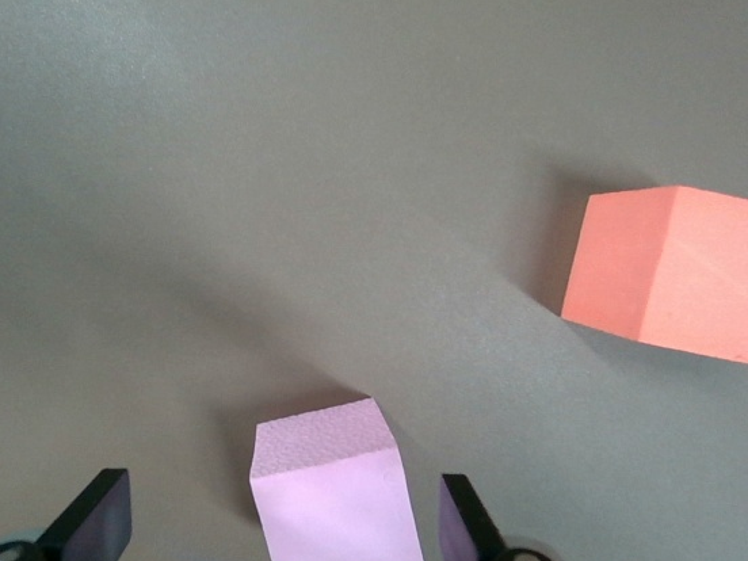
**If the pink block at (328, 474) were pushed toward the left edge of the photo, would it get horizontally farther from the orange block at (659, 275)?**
yes

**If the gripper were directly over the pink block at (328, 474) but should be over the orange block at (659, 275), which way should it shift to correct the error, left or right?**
right

